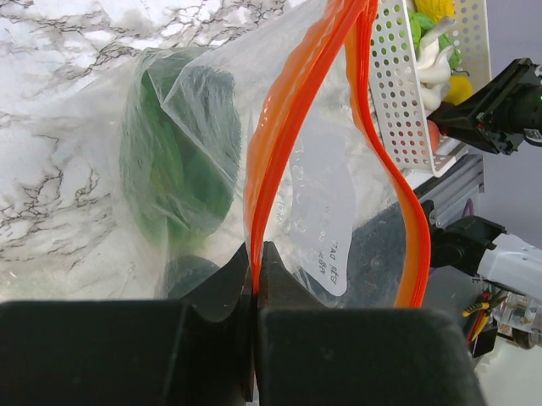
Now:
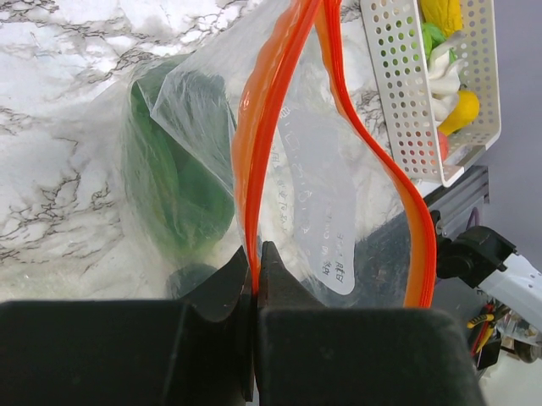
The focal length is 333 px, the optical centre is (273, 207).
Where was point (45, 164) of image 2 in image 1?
[26, 162]
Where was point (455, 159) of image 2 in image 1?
[447, 149]
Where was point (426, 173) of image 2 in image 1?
[417, 164]
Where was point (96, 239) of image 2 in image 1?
[81, 236]
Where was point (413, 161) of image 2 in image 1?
[404, 151]
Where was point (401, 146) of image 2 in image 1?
[392, 137]
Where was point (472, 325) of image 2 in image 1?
[467, 313]
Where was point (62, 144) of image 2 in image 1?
[42, 141]
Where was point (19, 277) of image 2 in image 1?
[5, 275]
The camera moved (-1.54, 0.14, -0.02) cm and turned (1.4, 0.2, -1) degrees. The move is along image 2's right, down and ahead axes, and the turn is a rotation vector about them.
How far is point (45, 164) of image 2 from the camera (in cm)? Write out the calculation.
Match in image 1: (26, 162)
Lens distortion: small
Without the rotation = (26, 162) rotated by (-1.4, -0.2, 1) degrees = (26, 166)
Parallax in x = 26 − 45 = -19 px
Pixels from centre = 26 − 273 = -247 px
Depth = (focal length × move right − pixels from centre × move ahead) ÷ parallax = (333 × (-1.54) − (-247) × (-0.02)) ÷ (-19) = (-512.82 − 4.94) ÷ (-19) = -517.76 ÷ (-19) = 27.3 cm
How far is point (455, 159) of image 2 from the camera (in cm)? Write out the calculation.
Match in image 1: (447, 149)
Lens distortion: small
Without the rotation = (447, 149) rotated by (-1.4, -0.2, 1) degrees = (446, 160)
Parallax in x = 446 − 455 = -9 px, too small to triangulate
Depth ≈ 53.5 cm
